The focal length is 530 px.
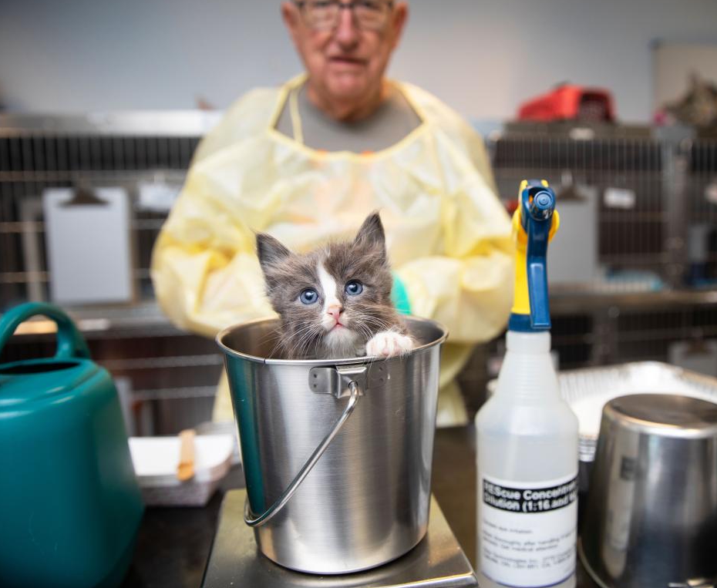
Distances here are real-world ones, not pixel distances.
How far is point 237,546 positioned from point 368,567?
0.13 meters

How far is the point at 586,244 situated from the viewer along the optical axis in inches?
84.6

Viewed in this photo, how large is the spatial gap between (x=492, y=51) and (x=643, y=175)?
3.22 feet

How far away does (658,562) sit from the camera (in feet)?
1.49

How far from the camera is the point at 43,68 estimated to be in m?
2.33

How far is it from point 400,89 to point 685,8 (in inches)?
98.7

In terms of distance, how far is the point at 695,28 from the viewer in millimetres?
2854

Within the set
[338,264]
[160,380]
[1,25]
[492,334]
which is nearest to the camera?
[338,264]

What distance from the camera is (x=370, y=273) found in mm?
512

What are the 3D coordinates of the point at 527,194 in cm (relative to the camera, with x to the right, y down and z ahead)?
(14, -8, 42)

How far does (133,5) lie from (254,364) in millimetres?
2567

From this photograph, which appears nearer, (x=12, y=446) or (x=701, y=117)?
(x=12, y=446)

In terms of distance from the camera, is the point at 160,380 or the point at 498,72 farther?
the point at 498,72

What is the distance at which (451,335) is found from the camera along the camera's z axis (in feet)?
3.52

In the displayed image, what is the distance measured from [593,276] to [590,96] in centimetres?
75

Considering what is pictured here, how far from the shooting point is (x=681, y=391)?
2.60ft

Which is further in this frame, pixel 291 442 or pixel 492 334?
pixel 492 334

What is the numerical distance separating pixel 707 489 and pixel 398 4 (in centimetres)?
106

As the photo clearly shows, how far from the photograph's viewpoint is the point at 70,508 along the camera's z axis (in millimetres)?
428

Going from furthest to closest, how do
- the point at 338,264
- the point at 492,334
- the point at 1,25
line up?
the point at 1,25, the point at 492,334, the point at 338,264

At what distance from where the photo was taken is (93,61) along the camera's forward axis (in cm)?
236

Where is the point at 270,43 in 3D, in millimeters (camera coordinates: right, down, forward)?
(-417, -1183, 2480)

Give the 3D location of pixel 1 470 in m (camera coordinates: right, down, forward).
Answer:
(-0.28, 0.14, 0.41)
